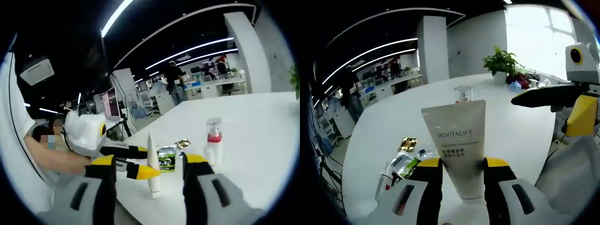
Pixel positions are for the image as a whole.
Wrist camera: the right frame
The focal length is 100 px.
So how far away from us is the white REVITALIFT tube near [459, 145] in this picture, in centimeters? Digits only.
9
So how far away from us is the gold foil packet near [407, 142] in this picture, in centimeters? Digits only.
30
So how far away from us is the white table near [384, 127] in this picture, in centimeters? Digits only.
39
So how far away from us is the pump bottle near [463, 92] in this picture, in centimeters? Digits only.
22
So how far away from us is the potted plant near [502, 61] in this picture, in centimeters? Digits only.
78
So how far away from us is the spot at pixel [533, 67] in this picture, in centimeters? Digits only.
148
